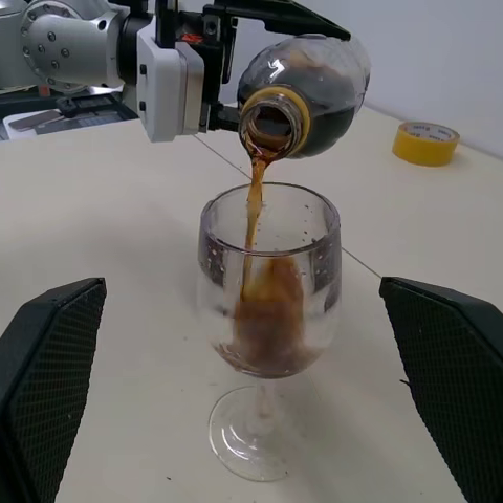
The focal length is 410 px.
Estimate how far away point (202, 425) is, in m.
0.265
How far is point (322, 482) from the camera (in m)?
0.234
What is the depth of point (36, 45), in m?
0.252
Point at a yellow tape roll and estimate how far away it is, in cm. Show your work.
Location: (427, 141)
Endpoints: (395, 138), (454, 150)
Size in pixels = sqrt((454 - 395)^2 + (150 - 138)^2) = 60 px
Real size: about 7.7 cm
Depth = focal length * real size / size in pixels = 410 * 7.7 / 60 = 52.6 cm
